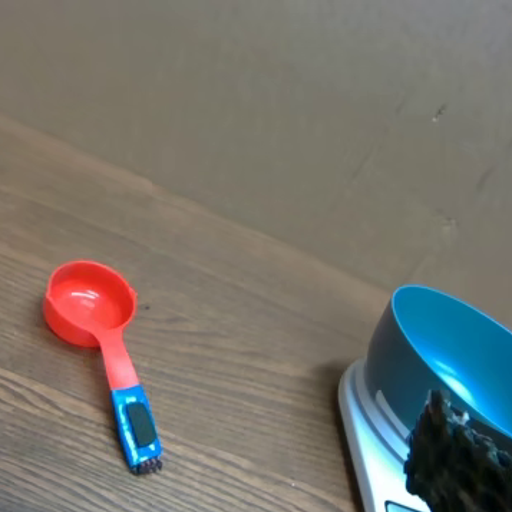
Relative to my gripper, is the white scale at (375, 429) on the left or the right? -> Going by the photo, right.
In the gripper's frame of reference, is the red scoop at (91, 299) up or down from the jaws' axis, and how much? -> The up/down move of the end effector in its own frame that lines it up with the red scoop at (91, 299) is 106 millimeters down.
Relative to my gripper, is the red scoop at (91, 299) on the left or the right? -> Going by the photo, left.
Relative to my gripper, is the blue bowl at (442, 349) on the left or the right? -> Going by the photo, right.
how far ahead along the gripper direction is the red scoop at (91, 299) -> That'd be 226 millimeters.
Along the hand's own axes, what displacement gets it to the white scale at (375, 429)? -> It's 130 millimeters right, 191 millimeters down and 182 millimeters forward in the gripper's frame.
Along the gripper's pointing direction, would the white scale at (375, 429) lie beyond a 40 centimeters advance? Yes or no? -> No
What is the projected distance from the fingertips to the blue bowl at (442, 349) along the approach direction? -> Around 271 millimeters to go.
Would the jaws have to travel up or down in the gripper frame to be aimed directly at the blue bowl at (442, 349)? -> In the gripper frame, pointing straight at the blue bowl at (442, 349) requires the gripper to move down.
